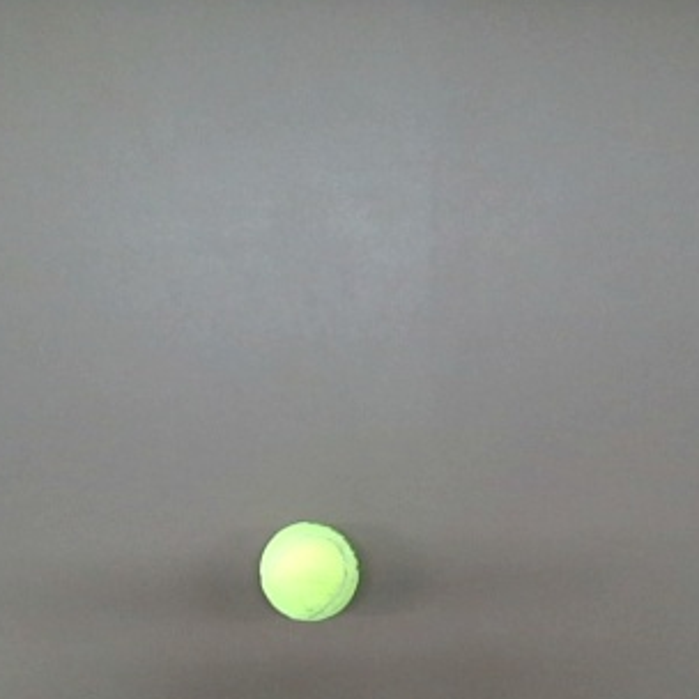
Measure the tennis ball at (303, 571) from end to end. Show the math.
True size ~ 6.4 cm
Edge pixels: (260, 571), (357, 571)
Size in pixels = 357 - 260 = 97 px
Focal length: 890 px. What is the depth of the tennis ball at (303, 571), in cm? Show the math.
Depth = focal length * true size / size in pixels = 890 * 6.4 / 97 = 58.7 cm
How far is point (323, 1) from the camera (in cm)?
59.0
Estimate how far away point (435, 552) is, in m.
0.633
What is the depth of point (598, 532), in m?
0.633
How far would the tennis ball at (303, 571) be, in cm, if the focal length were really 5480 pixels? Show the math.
Depth = focal length * true size / size in pixels = 5480 * 6.4 / 97 = 361.6 cm
